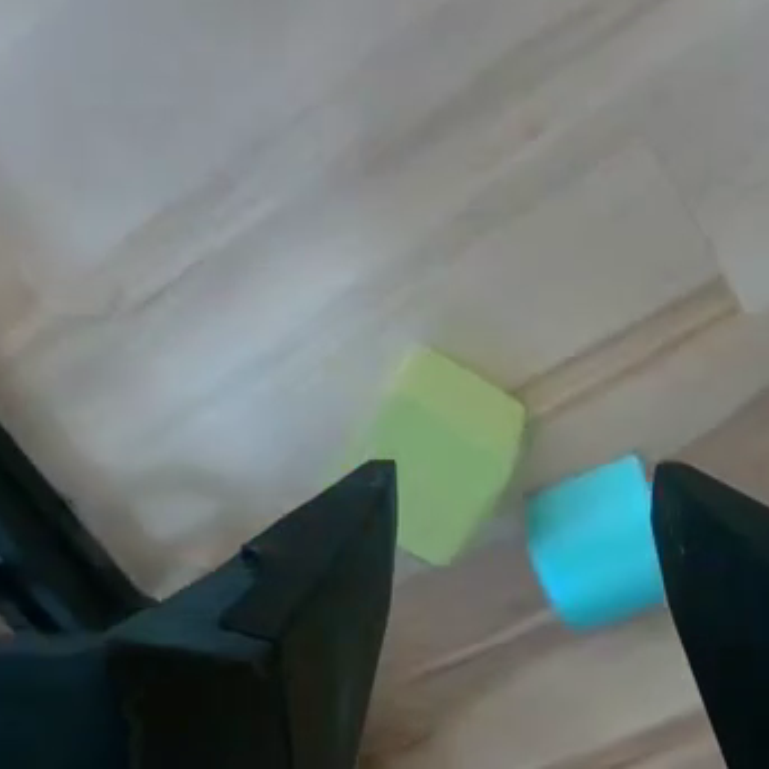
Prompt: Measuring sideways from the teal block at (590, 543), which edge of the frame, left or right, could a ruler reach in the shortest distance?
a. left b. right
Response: b.

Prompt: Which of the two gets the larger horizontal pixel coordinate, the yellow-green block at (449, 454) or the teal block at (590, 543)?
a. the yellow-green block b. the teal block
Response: b.

